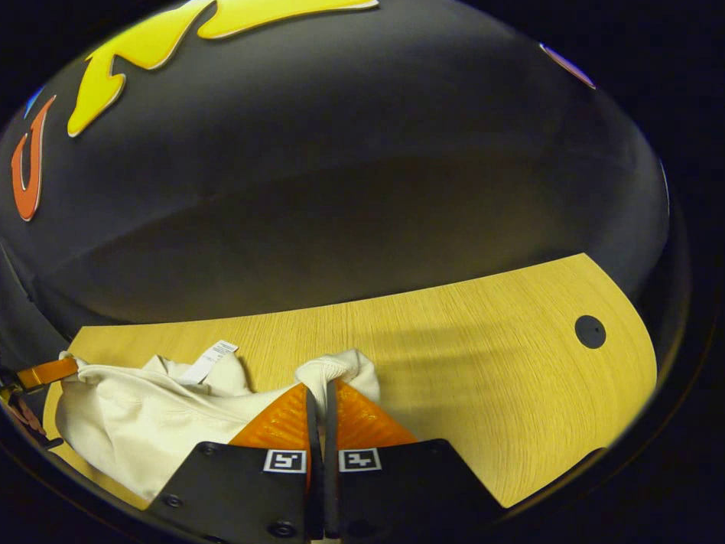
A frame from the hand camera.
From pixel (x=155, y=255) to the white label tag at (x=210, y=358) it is 17.7 cm.
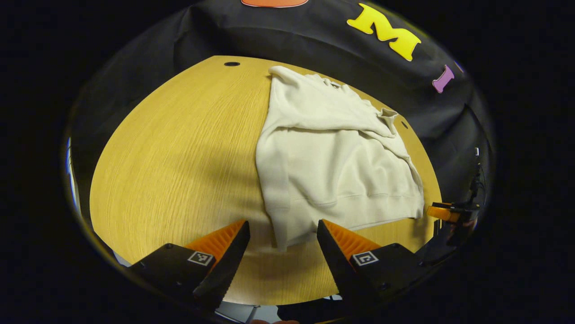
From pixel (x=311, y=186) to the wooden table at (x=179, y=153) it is 18.2 cm.
